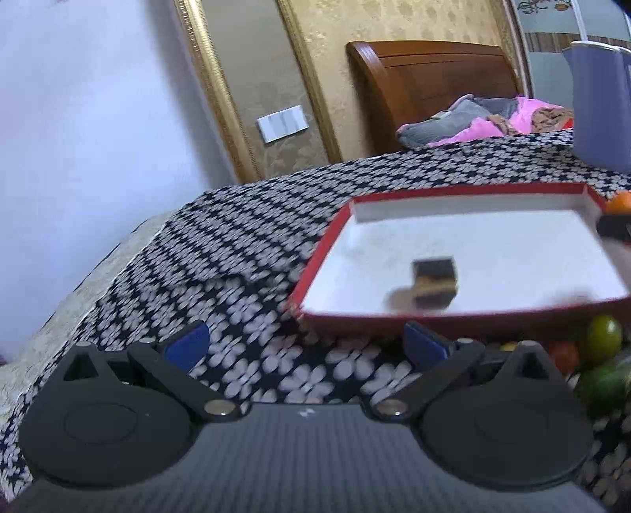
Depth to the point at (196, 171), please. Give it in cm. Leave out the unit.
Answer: 92.5
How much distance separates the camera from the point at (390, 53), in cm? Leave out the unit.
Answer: 107.0
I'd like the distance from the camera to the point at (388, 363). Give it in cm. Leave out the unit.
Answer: 19.0
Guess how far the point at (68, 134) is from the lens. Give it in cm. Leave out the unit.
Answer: 63.8
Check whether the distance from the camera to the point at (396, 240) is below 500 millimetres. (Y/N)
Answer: Y.
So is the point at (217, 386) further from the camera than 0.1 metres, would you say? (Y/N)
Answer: Y.
